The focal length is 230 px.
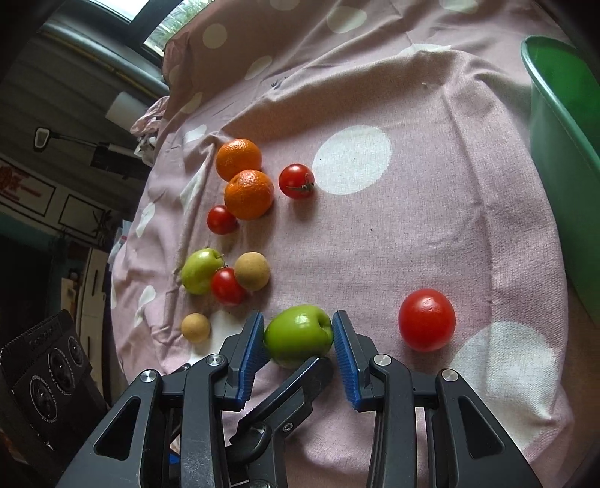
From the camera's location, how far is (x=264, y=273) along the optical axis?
0.163m

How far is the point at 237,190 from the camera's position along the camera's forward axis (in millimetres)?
175

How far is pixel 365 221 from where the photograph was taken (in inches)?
5.77

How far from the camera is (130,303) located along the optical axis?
1.019 ft

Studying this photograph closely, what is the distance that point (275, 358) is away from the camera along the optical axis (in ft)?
0.369

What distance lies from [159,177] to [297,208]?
36.2cm

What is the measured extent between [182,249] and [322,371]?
176 millimetres

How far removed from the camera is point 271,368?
5.89 inches

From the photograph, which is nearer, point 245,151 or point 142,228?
point 245,151

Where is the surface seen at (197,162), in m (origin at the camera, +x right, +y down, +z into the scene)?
(-0.133, -0.125, 0.263)

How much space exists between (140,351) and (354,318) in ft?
0.970

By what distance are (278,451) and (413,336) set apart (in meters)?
0.075

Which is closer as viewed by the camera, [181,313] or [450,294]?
[450,294]

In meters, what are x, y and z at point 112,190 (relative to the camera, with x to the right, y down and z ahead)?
(-1.691, -0.605, 1.523)

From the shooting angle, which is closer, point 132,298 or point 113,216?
point 132,298

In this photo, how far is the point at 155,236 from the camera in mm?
304

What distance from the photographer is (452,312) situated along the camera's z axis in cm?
8.7

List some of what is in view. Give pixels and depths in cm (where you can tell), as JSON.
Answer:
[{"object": "green apple", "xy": [299, 335], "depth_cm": 10.6}, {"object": "green bowl", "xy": [554, 131]}, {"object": "big tomato", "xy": [426, 319], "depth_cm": 8.9}, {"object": "pink spotted cloth", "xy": [412, 244], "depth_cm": 12.4}]
